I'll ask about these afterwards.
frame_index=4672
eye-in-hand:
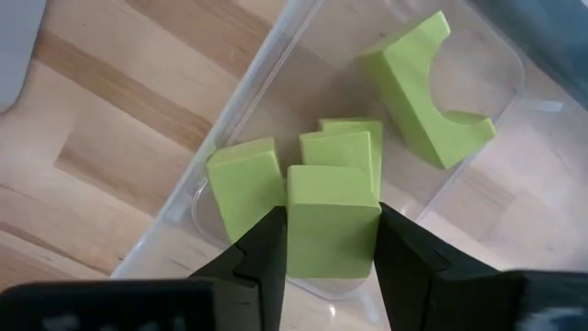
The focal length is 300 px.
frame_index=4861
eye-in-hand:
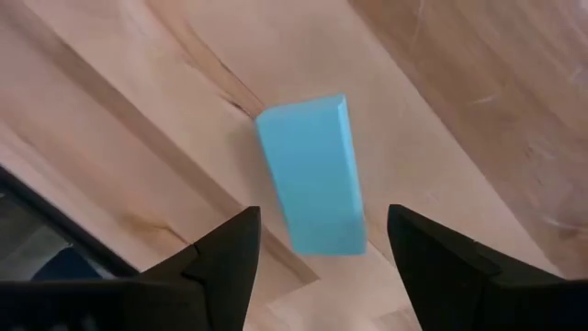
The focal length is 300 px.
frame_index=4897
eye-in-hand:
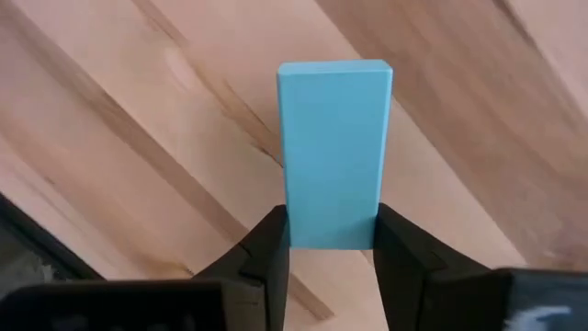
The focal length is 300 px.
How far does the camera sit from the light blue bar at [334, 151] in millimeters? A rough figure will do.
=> 84 mm
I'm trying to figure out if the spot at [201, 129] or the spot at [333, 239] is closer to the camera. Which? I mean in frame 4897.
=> The spot at [333, 239]
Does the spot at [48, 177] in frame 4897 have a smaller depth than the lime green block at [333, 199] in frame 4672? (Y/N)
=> N
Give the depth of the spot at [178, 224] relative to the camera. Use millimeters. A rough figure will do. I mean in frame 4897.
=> 148 mm
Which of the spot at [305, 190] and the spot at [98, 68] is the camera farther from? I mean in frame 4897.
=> The spot at [98, 68]
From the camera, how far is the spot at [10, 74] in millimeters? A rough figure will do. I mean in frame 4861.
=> 133 mm
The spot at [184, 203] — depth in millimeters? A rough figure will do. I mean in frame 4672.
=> 165 mm
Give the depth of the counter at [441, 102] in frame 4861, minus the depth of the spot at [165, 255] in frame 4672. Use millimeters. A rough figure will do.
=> -73 mm
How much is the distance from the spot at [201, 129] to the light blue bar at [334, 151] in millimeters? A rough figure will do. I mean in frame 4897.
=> 68 mm
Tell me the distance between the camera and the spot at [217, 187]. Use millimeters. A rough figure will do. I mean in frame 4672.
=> 124 mm
